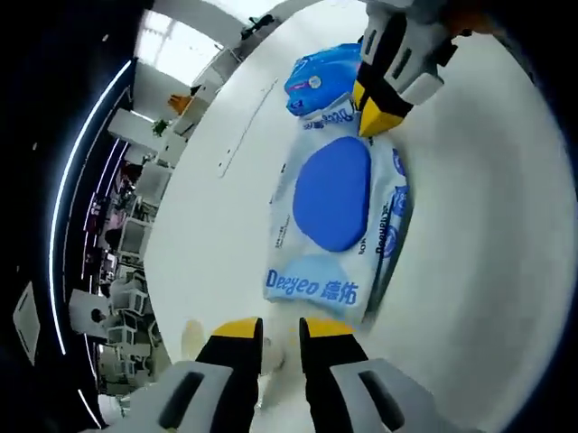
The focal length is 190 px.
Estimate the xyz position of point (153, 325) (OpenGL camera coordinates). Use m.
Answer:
(-2.144, -1.560, -2.223)

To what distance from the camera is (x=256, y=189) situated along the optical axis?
0.896 ft

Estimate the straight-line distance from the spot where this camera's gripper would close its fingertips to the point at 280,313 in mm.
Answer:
93

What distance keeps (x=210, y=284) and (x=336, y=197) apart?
29.0 cm

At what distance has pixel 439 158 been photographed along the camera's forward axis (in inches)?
4.38

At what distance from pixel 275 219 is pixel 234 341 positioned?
142 millimetres

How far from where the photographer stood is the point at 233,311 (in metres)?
0.269

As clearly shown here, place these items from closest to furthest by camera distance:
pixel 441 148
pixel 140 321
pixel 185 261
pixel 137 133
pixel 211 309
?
pixel 441 148 → pixel 211 309 → pixel 185 261 → pixel 140 321 → pixel 137 133

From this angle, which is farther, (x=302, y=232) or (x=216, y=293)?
(x=216, y=293)

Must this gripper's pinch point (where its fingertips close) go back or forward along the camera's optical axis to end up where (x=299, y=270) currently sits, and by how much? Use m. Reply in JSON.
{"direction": "forward", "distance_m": 0.052}

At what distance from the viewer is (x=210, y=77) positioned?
2.272 meters

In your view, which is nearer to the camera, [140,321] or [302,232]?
[302,232]

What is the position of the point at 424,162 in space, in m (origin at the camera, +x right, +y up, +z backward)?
(0.115, 0.055, -0.121)

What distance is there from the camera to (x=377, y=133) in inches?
5.42

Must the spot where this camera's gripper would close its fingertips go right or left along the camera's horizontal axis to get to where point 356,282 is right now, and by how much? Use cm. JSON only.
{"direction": "right", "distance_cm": 5.7}

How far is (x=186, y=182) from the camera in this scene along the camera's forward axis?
1.916 feet

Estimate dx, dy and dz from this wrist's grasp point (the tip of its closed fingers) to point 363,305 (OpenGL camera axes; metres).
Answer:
(0.062, -0.008, -0.005)

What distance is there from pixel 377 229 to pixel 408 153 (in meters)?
0.075

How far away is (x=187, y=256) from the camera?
1.491 feet

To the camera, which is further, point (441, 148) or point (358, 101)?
point (358, 101)

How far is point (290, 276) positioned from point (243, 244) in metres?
0.117

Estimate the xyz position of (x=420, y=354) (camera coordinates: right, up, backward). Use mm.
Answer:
(106, -99, -97)

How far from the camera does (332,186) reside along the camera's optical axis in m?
0.162

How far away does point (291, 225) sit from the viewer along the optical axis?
19.0 centimetres

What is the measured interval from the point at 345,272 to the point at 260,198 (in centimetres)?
16.3

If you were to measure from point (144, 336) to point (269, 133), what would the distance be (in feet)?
12.135

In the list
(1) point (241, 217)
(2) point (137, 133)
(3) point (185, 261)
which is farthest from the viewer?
(2) point (137, 133)
